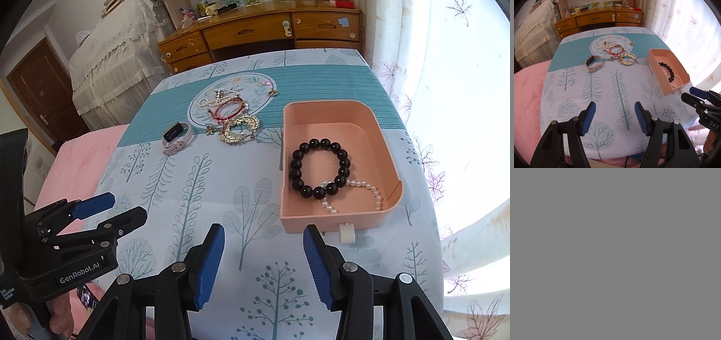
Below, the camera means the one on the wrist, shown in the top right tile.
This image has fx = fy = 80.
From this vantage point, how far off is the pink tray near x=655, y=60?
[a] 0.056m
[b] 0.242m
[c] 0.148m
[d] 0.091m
b
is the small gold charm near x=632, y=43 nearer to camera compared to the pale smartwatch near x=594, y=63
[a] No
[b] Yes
a
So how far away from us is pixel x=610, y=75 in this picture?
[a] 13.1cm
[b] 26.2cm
b
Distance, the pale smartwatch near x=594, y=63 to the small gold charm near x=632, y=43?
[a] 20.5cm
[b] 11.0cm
a
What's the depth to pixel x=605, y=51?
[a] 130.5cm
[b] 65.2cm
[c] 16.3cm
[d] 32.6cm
d
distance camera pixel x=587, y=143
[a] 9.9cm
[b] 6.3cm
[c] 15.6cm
c
